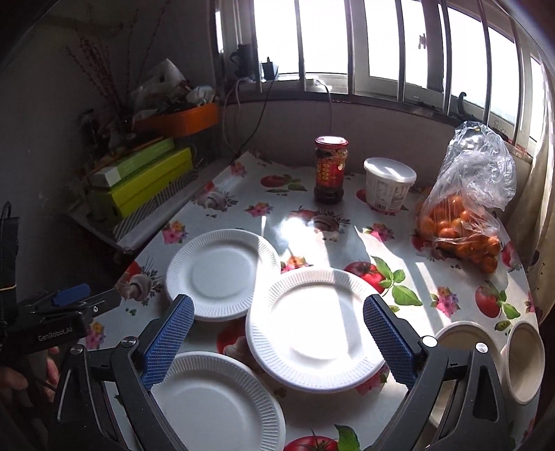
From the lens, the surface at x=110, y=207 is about 0.407 m away.
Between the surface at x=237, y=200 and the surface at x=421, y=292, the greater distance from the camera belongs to the surface at x=237, y=200.
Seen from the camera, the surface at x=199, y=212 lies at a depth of 0.439 m.
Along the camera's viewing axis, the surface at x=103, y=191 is 0.397 m out.
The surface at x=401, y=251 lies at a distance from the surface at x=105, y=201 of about 0.660 m.
